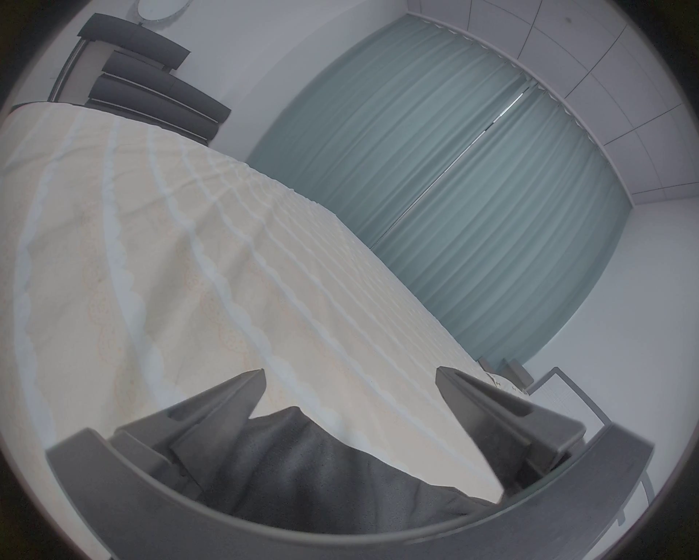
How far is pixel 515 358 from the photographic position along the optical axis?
1271mm

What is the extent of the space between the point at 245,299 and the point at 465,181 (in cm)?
162.2

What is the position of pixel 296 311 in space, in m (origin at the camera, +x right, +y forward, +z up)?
(-0.057, 0.201, -0.035)

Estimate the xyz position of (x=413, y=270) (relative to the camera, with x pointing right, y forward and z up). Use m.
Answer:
(0.498, 1.408, 0.070)

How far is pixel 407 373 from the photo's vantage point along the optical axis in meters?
0.279

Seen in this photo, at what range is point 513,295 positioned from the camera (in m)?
1.205

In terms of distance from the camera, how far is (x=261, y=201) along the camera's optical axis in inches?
14.61

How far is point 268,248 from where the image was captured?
0.254 meters

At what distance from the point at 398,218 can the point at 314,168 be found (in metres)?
0.871

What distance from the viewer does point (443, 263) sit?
1.337 meters

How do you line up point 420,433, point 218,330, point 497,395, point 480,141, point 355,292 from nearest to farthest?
point 497,395
point 218,330
point 420,433
point 355,292
point 480,141

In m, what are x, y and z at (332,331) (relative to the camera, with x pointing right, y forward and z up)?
(-0.019, 0.222, -0.063)

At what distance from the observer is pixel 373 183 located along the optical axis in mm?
1396

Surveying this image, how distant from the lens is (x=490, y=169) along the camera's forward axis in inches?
44.14

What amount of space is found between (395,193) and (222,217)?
4.567ft

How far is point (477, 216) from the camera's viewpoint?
121.4 centimetres

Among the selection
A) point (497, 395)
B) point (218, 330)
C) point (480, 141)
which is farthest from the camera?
point (480, 141)

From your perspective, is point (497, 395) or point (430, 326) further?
point (430, 326)

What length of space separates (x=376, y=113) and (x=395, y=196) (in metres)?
0.797

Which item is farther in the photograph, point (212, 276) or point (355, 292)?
point (355, 292)

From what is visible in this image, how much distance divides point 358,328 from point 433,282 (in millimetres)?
1274

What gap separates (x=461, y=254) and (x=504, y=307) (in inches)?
22.51

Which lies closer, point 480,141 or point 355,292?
point 355,292
